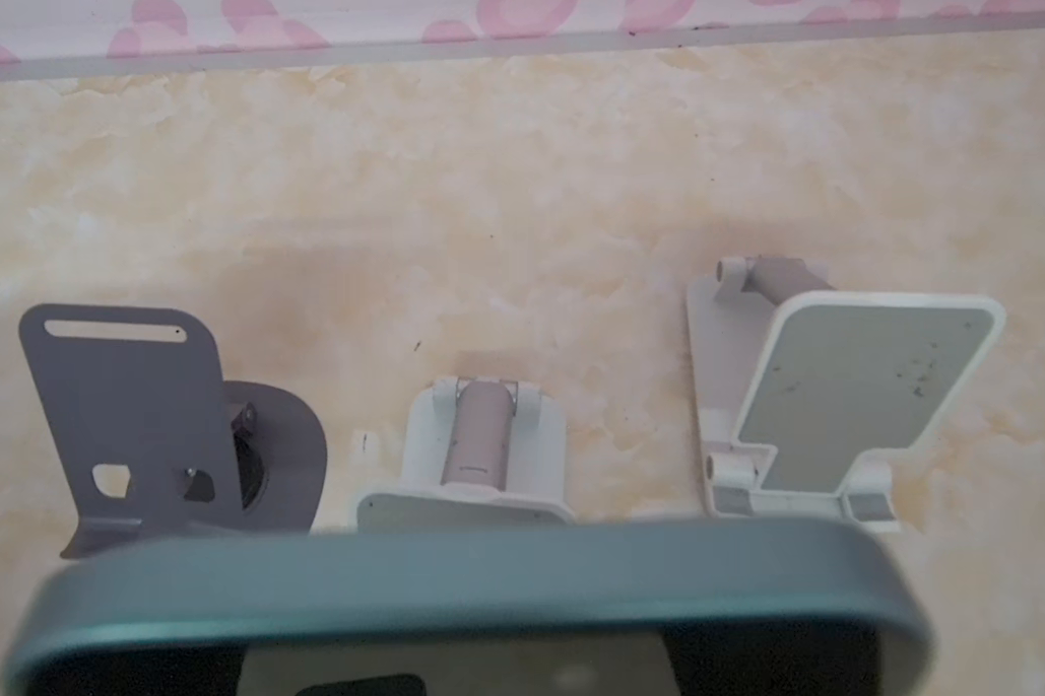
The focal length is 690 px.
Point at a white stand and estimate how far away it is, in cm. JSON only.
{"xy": [831, 374], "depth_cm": 21.8}
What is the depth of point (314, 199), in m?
0.350
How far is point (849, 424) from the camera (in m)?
0.234
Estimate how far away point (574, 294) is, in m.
0.319
